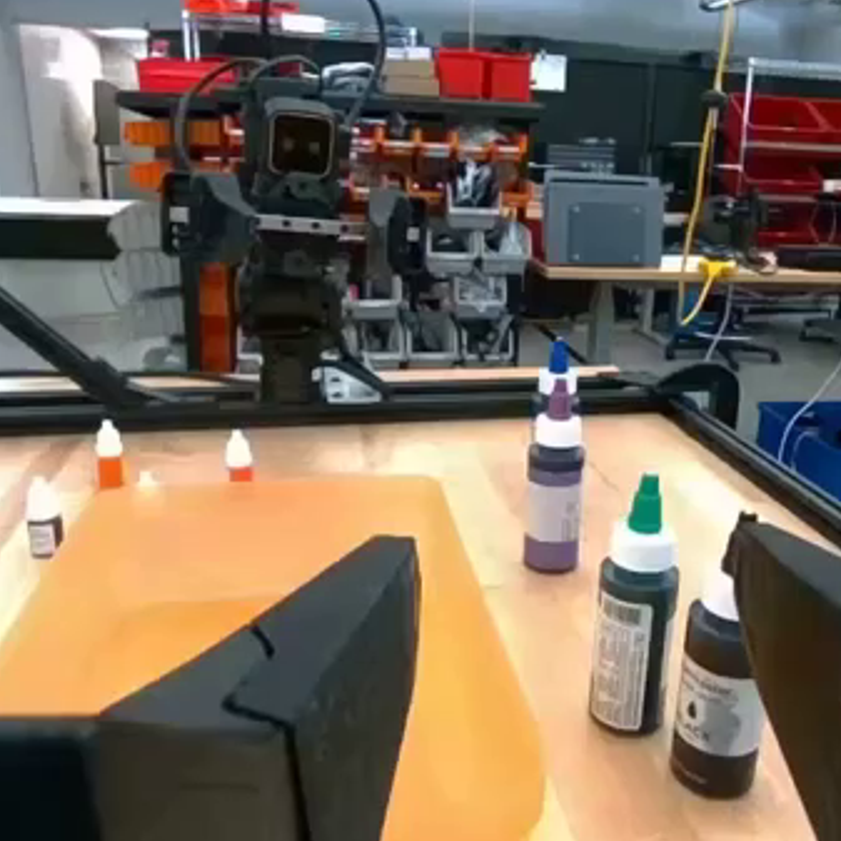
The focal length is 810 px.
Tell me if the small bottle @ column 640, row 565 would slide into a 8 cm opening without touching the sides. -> yes
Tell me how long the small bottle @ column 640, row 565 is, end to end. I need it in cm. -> 11.8 cm end to end.
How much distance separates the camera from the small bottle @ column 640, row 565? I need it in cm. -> Depth: 33.8 cm.
